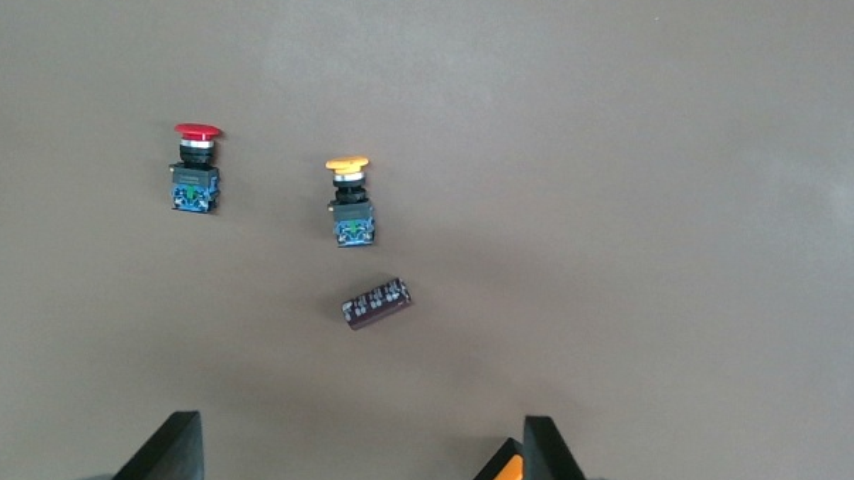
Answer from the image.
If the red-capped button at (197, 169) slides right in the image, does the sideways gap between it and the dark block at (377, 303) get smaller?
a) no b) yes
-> b)
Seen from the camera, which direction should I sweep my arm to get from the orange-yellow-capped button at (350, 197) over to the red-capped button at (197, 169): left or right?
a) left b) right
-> a)
